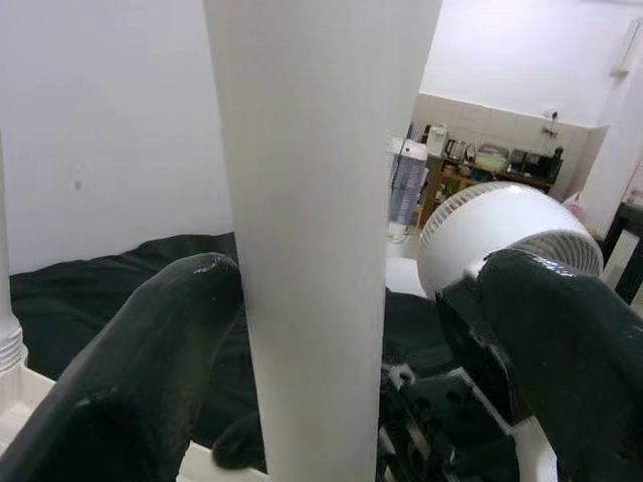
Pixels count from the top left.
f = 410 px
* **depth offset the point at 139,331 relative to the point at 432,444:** -8cm
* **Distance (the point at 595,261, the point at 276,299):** 13cm
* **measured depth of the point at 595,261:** 15cm
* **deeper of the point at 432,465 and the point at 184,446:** the point at 432,465
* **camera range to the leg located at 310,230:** 8cm
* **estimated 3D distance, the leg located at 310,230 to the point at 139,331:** 3cm
